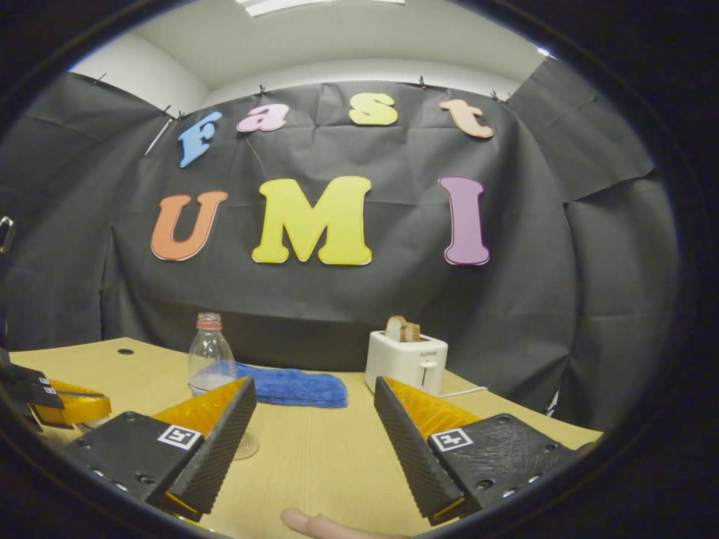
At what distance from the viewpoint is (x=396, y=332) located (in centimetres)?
53.5

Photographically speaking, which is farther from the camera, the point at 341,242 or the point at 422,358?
the point at 341,242

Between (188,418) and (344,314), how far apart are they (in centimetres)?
58.5

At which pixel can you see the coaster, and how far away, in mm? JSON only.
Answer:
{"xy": [246, 448], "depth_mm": 225}

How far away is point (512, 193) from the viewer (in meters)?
0.639

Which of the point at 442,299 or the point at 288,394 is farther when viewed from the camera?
the point at 442,299

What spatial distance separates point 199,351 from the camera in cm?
21.8

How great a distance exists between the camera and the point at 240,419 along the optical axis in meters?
0.094

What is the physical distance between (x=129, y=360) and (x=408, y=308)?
2.777 feet

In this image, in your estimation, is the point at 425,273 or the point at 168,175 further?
the point at 168,175

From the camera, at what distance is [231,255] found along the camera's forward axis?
0.675 meters

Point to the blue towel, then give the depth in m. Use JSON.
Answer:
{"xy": [295, 388], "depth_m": 0.472}

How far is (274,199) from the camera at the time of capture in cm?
71.1

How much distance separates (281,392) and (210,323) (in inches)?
11.93

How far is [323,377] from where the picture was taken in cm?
55.1

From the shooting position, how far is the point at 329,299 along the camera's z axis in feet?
2.150

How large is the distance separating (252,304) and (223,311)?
10.0 cm

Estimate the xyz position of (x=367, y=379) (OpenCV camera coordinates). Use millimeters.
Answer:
(31, 322, 564)

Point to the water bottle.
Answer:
(211, 364)

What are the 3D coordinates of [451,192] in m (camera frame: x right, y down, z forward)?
(0.288, -0.260, 0.653)
